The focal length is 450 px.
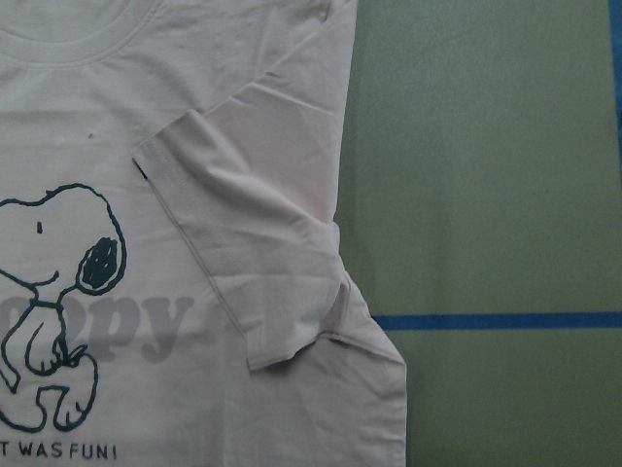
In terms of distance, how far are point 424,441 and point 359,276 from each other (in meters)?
0.11

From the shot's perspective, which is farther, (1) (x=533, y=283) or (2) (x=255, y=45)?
(2) (x=255, y=45)

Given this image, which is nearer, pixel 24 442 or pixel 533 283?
pixel 533 283

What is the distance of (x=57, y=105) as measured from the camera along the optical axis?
32.2 centimetres

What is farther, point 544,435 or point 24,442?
point 24,442

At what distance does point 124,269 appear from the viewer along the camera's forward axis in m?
0.31

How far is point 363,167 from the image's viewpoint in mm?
299

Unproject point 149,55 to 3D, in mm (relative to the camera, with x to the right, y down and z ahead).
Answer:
(-116, -125, 319)

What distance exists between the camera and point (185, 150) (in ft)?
1.00

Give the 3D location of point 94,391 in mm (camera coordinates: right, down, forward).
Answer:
(-146, 107, 301)

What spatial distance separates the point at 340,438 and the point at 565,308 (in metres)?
0.16

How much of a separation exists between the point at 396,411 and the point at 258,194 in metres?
0.16

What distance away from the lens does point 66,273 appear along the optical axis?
1.020ft

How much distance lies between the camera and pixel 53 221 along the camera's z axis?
1.034 feet

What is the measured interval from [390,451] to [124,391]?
0.582ft

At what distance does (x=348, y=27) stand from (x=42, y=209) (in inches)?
9.78

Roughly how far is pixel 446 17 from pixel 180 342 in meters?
0.28

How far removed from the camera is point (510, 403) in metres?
0.28

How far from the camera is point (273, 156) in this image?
0.992 ft

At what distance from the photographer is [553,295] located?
28.0 centimetres

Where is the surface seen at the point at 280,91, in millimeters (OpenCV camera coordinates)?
(-22, -96, 308)
